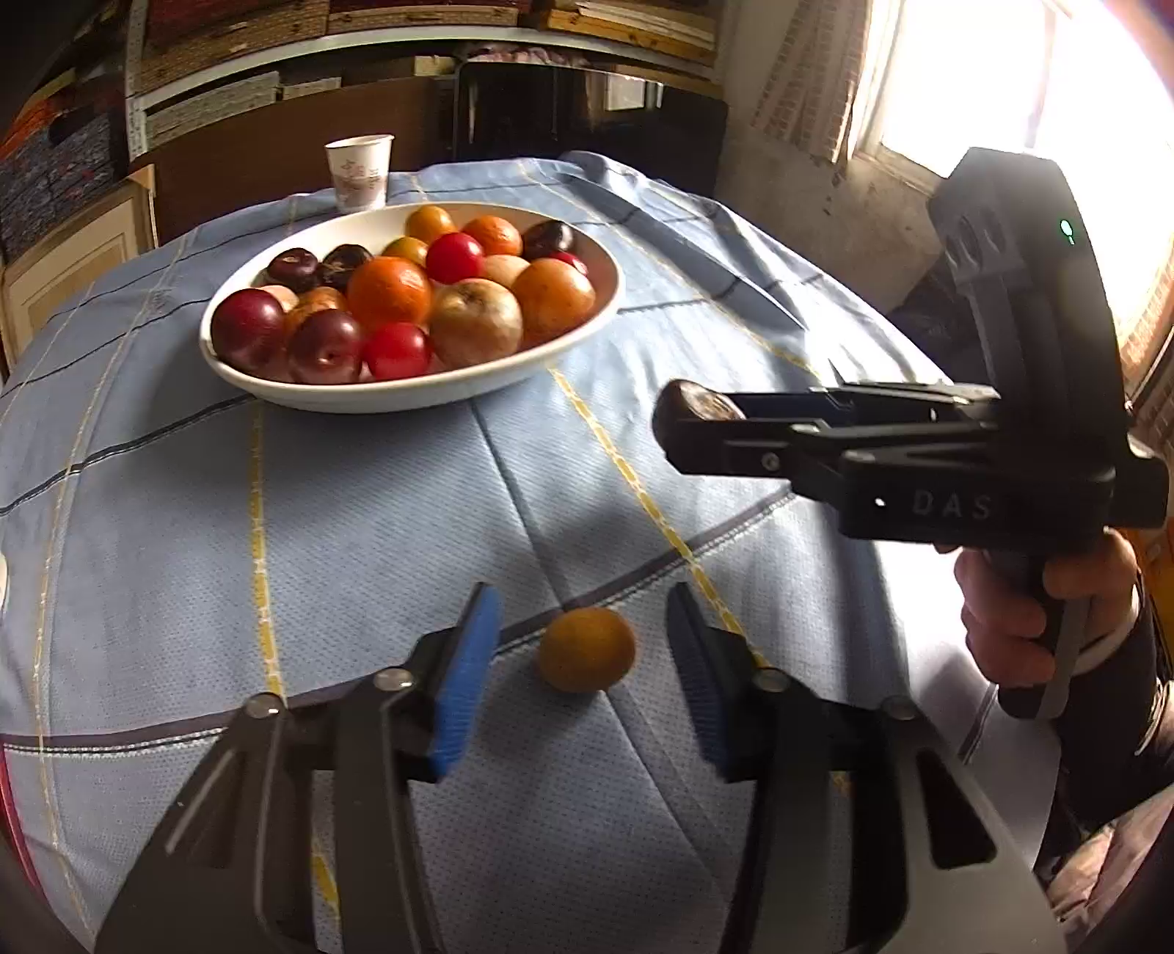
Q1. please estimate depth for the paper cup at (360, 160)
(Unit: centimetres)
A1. 32.5 centimetres

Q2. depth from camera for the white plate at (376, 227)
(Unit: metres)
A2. 0.288 metres

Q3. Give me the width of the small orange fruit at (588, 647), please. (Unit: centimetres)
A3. 2.7 centimetres

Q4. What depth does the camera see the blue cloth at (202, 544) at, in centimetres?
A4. 13.7 centimetres

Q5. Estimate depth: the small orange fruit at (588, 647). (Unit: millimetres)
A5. 120 millimetres

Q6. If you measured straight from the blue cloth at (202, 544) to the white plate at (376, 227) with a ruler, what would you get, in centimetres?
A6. 27.4 centimetres

